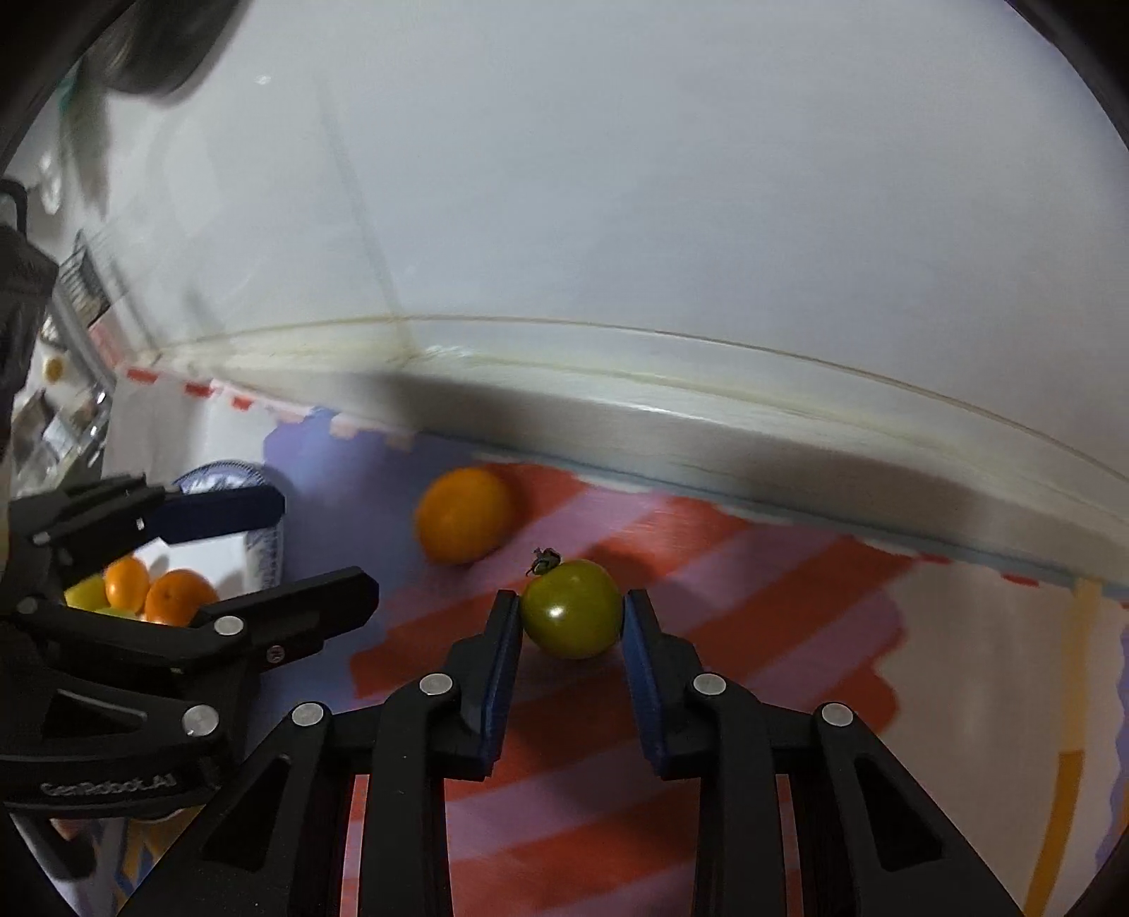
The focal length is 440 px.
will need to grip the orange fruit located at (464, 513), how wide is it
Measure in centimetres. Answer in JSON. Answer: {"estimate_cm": 3.5}
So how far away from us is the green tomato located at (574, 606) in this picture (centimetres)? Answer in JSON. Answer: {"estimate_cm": 11.0}
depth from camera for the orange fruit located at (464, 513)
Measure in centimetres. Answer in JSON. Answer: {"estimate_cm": 13.9}
